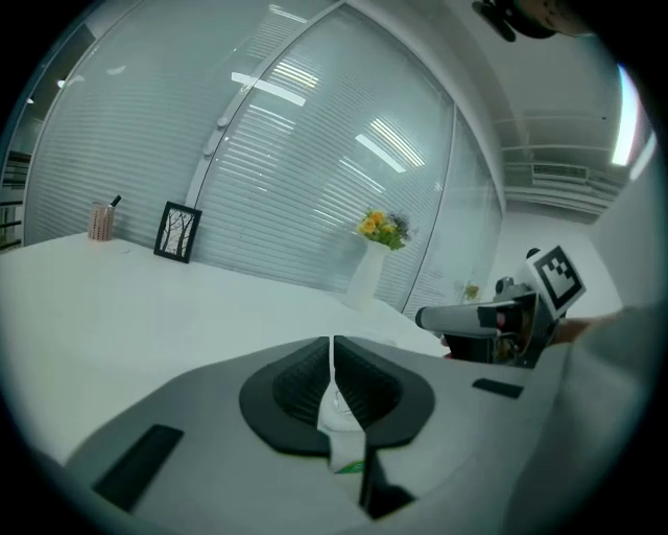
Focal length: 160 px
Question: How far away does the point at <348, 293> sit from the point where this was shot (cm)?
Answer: 54.2 cm.

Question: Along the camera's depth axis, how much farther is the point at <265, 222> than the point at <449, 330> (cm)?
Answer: 35.2 cm.

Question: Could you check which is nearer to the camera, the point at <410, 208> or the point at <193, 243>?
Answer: The point at <193, 243>.

